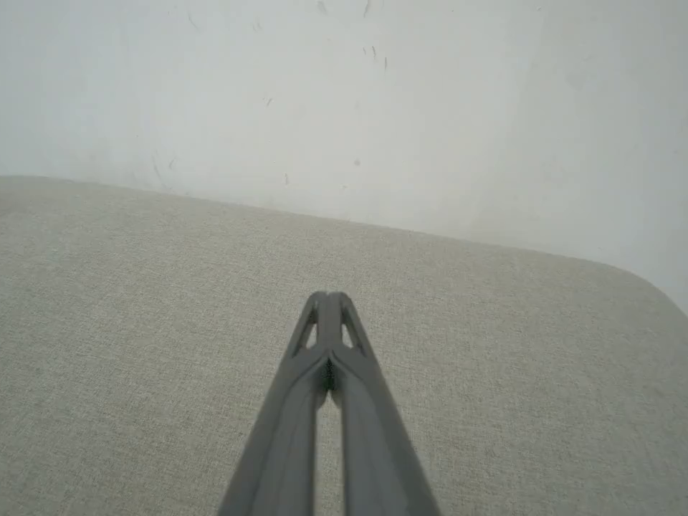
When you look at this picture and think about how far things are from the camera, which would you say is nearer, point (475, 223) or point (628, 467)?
point (628, 467)
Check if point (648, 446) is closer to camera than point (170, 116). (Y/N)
Y.
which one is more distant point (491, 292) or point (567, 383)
point (491, 292)
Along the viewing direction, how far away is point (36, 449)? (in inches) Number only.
8.2
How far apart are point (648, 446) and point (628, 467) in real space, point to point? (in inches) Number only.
1.2
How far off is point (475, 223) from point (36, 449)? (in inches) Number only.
24.2
